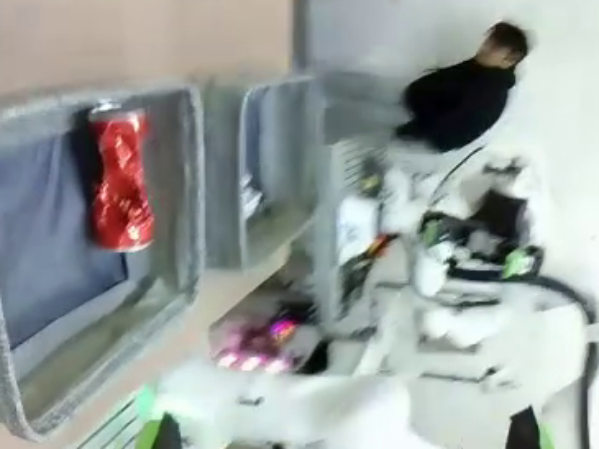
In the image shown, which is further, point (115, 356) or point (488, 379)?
point (488, 379)

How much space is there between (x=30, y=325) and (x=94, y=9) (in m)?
0.285

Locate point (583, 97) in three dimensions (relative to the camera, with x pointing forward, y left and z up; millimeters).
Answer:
(3065, -1593, 744)

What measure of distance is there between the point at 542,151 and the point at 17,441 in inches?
128.39

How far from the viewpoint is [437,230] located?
688 mm

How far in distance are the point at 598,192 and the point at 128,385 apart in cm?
317.2

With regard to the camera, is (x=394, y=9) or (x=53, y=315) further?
(x=394, y=9)

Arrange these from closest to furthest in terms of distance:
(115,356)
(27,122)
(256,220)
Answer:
(27,122) < (115,356) < (256,220)

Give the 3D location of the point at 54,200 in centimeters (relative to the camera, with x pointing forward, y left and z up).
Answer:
(47.7, 20.7, 2.3)

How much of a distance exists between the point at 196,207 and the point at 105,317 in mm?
137

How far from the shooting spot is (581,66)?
303.2 centimetres

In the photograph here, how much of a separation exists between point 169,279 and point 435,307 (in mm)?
1356

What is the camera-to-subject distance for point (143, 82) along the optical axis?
591 mm

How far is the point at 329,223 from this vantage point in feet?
6.269

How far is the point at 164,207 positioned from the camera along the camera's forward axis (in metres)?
0.584

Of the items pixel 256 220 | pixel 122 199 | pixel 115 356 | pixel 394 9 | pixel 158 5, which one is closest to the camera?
pixel 115 356

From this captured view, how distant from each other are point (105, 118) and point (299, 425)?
1.853 feet

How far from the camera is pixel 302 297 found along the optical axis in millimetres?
2089

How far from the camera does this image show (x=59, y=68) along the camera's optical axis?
0.470 meters

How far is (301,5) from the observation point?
3.507 meters

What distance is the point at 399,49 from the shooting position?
3.368m

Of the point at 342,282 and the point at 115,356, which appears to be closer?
the point at 115,356

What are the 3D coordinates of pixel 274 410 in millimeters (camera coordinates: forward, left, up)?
(866, 38, -279)
